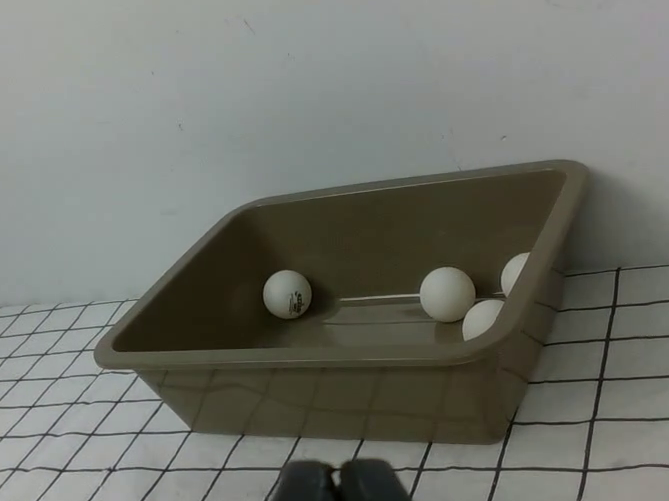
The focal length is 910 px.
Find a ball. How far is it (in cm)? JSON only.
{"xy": [445, 293], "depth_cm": 64.8}
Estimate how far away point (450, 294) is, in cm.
64.8
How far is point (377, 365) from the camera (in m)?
0.500
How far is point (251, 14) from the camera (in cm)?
66.9
